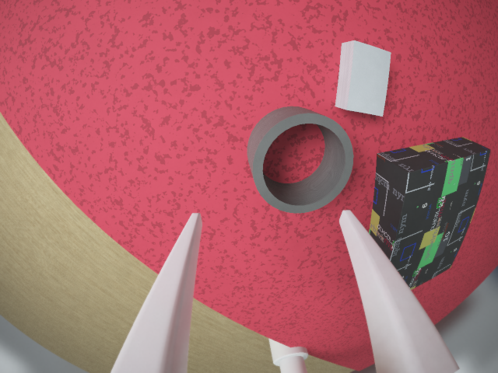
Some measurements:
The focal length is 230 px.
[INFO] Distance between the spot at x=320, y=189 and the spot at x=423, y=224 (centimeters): 15.7cm
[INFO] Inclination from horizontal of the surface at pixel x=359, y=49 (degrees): 0 deg
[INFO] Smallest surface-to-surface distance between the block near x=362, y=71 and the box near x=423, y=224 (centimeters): 5.2cm
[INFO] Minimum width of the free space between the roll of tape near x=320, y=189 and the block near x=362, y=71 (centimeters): 2.0cm
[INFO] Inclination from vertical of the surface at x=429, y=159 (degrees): 0 deg
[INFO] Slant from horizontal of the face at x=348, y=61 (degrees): 88 deg
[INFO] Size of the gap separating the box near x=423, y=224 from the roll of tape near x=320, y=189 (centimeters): 6.3cm
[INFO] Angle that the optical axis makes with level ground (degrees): 63 deg
